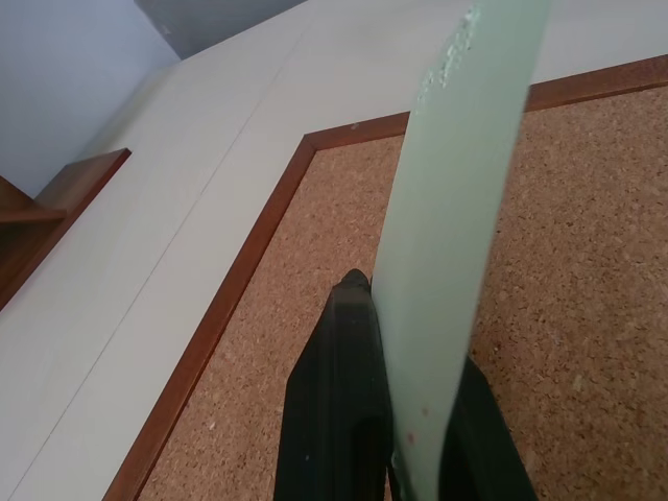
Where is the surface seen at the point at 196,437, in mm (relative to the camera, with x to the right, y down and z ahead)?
(-57, 77, 170)

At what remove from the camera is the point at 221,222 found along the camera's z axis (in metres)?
0.288

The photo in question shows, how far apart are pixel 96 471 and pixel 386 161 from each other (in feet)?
0.711

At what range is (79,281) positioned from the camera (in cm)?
34.9

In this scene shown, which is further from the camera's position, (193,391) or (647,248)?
(193,391)

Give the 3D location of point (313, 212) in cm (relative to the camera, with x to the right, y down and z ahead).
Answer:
(-1.1, -2.3, 22.5)

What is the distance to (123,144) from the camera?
21.36 inches

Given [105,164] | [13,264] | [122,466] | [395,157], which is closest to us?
[122,466]

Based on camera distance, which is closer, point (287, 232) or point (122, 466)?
point (122, 466)

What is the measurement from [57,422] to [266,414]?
0.546 feet

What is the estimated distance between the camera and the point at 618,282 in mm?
125

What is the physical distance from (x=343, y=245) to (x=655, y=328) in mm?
122

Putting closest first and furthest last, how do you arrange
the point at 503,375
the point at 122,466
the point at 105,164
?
the point at 503,375 < the point at 122,466 < the point at 105,164

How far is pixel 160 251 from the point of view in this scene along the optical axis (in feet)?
1.017

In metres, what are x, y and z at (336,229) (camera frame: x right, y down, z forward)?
(0.002, -0.012, 0.207)

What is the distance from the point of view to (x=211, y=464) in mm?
158

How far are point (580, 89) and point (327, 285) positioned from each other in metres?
0.143

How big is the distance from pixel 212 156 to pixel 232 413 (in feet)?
0.865

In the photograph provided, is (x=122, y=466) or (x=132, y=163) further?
(x=132, y=163)

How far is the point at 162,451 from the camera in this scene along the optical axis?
174 millimetres

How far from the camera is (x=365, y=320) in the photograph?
0.243 ft

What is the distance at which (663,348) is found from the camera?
0.359ft

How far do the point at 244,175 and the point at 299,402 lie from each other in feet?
0.889
